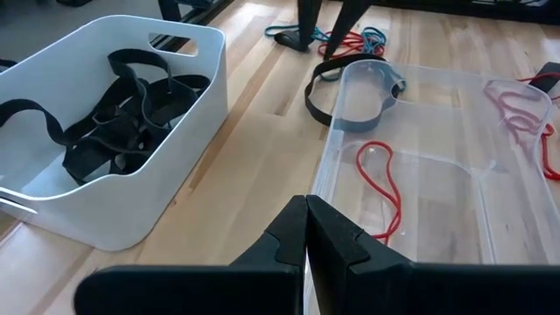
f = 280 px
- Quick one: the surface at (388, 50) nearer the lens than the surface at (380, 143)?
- No
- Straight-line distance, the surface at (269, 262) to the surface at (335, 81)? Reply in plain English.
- Straight-line distance, the surface at (269, 262) to the surface at (335, 81): 31.1 cm.
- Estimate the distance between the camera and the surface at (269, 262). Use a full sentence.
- From where the picture was taken, the surface at (269, 262) is about 5.8 cm away.
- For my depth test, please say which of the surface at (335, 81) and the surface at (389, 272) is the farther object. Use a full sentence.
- Of the surface at (335, 81) and the surface at (389, 272), the more distant from the viewpoint is the surface at (335, 81).
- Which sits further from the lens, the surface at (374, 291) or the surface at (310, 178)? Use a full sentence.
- Of the surface at (310, 178) and the surface at (374, 291), the one sitting further away is the surface at (310, 178).
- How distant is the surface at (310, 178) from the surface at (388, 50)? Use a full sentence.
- Between the surface at (388, 50) and the surface at (310, 178), the distance is 25.1 cm.
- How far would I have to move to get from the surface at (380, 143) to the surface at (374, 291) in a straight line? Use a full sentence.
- The Euclidean distance from the surface at (380, 143) to the surface at (374, 291) measures 23.8 cm.
